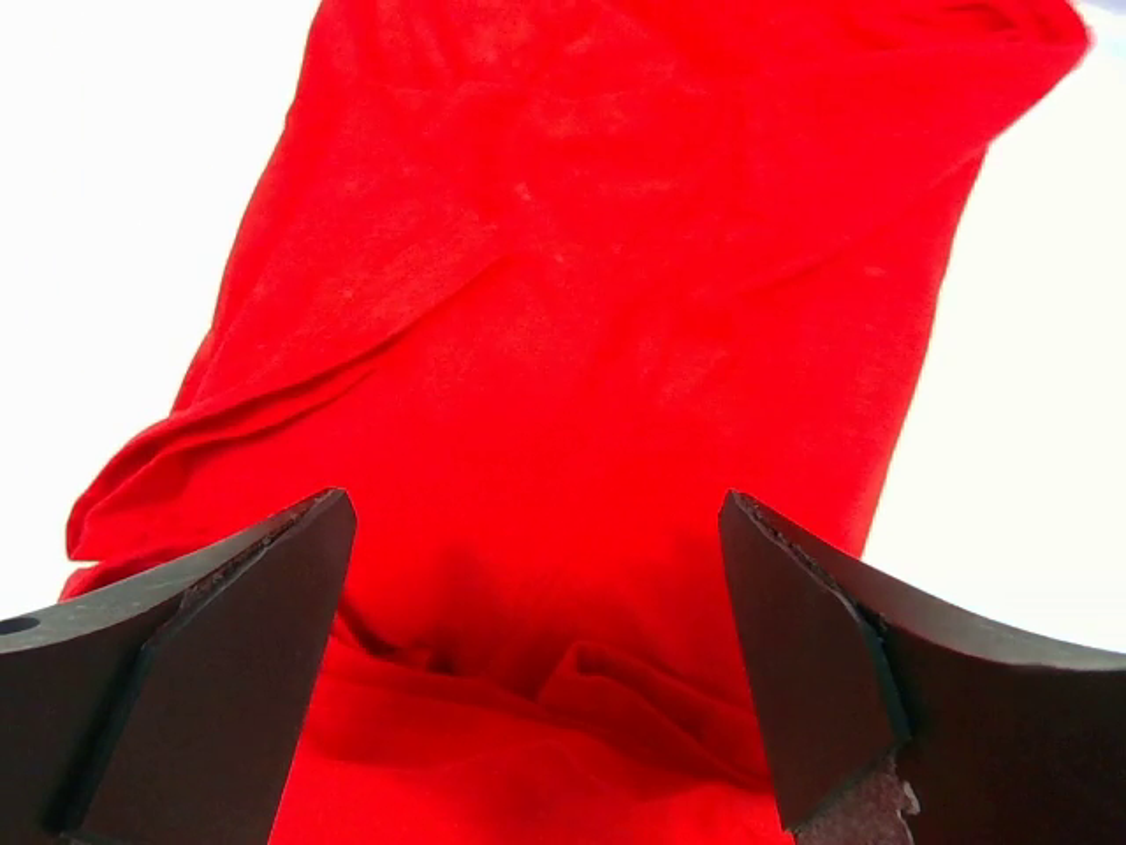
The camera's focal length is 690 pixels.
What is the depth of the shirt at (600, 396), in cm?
22.0
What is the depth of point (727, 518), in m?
0.150
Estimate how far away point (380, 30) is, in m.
0.231
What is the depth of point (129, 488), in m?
0.206
